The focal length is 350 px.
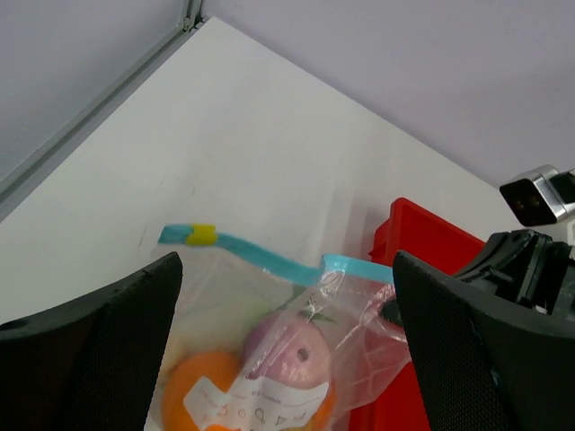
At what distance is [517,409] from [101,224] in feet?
1.33

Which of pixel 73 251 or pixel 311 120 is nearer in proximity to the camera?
pixel 73 251

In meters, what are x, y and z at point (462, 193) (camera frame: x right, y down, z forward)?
(0.350, -0.051, 0.712)

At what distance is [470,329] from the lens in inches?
3.47

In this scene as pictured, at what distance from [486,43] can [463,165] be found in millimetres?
263

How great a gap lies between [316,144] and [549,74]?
41.2 centimetres

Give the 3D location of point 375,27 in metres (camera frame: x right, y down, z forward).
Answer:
(0.148, -0.335, 0.610)

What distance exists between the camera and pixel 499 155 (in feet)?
2.38

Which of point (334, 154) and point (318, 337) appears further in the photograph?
point (334, 154)

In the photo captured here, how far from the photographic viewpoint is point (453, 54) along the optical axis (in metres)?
0.61

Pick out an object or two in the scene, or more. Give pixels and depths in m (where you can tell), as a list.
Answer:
- yellow slider (202, 235): 0.426 m
- purple onion (292, 355): 0.265 m
- orange (193, 386)
- blue zipper (270, 256)

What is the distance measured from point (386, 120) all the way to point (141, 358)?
2.360 ft

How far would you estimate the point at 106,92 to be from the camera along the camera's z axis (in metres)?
0.49

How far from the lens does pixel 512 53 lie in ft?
1.91

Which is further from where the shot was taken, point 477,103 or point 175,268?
point 477,103

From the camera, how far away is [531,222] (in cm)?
26.5

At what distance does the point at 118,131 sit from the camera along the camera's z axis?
0.45 m

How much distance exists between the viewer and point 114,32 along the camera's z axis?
469mm
